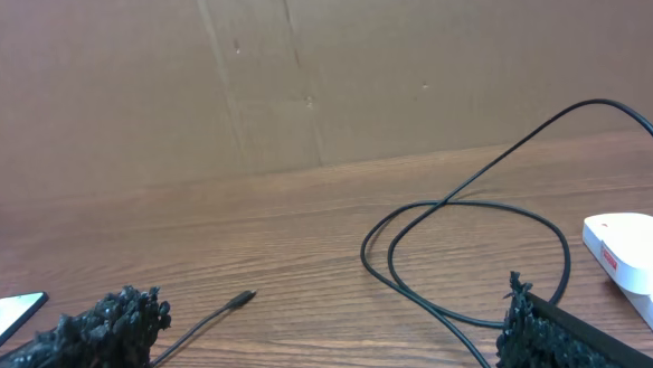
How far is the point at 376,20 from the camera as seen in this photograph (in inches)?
21.25

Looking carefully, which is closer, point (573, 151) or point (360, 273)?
point (360, 273)

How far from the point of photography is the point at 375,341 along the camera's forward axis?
305mm

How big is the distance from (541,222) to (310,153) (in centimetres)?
38.8

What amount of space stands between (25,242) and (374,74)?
0.670 m

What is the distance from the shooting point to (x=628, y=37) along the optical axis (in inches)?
19.08

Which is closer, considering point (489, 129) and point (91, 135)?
point (489, 129)

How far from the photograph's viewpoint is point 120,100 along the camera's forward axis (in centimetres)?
68.4

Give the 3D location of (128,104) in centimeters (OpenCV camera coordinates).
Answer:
(-37.5, -15.0, 68.6)

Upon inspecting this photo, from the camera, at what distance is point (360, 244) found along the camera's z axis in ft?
1.401

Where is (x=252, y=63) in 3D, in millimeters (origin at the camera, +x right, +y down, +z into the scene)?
(-124, -203, 605)

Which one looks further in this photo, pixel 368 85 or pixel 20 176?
pixel 20 176

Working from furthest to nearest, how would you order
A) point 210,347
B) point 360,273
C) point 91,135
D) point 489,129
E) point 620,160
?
point 91,135 > point 489,129 > point 620,160 > point 360,273 > point 210,347

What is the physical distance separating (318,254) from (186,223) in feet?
0.844

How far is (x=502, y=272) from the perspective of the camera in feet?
1.112

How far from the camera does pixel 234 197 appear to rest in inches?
24.47

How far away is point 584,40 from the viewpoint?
19.57 inches

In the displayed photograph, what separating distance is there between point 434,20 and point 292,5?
217 millimetres

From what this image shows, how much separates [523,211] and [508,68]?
24.3 centimetres

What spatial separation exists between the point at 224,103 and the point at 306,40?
7.41 inches

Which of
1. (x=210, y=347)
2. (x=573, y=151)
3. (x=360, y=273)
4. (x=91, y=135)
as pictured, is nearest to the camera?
(x=210, y=347)

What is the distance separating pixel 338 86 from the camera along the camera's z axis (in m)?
0.595

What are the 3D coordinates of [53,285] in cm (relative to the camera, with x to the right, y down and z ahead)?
(-36.9, 13.7, 49.5)
